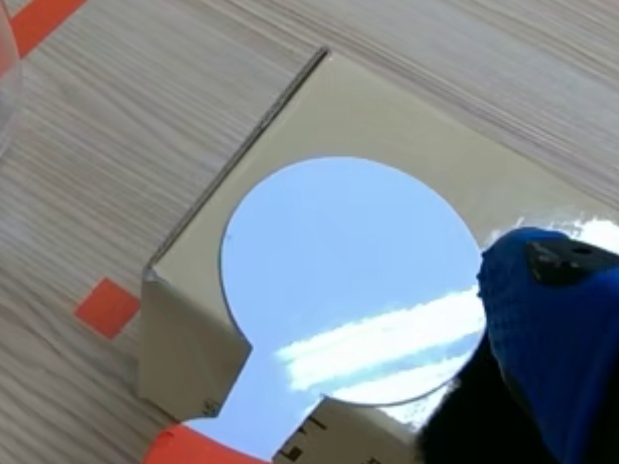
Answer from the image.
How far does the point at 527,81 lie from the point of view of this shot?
39.7 cm or so.

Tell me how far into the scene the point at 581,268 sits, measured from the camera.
9.8 cm, roughly.

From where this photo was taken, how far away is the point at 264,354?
Roughly 18.7 cm from the viewpoint.

